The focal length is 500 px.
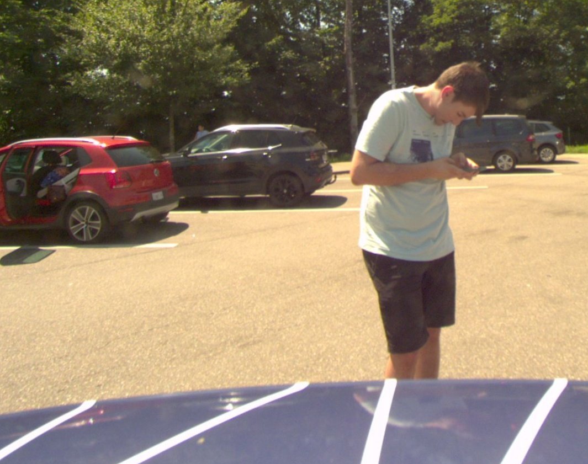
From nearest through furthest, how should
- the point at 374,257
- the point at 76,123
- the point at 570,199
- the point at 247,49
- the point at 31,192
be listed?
the point at 374,257
the point at 31,192
the point at 570,199
the point at 76,123
the point at 247,49

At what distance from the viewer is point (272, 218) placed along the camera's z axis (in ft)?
31.4

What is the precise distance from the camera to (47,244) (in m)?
8.66

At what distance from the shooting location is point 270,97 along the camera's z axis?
23346 mm

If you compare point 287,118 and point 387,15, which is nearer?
point 287,118

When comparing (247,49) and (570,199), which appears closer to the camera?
(570,199)

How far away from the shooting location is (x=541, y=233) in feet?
22.6

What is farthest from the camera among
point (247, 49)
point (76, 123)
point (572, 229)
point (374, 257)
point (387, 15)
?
point (387, 15)

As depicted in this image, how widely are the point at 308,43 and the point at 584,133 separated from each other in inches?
790

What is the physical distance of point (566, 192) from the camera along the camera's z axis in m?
10.2

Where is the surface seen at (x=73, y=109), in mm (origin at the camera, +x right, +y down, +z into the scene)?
(-8656, -5105, 21947)

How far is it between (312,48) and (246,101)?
13.9ft

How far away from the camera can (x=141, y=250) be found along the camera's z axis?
7825mm

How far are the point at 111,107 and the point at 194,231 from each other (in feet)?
38.0

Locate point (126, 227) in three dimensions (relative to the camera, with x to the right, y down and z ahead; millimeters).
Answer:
(-2202, -132, 7676)

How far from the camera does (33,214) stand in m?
8.14

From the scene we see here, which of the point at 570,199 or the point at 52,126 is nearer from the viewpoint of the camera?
the point at 570,199

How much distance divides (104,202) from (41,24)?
18.8 meters

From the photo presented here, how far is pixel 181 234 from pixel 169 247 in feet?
2.83

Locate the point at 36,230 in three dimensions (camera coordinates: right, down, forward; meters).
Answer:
(-3.43, -0.12, 7.92)

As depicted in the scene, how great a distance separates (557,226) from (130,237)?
667 centimetres

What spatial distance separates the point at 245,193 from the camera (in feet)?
32.5

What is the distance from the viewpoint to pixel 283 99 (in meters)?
23.3
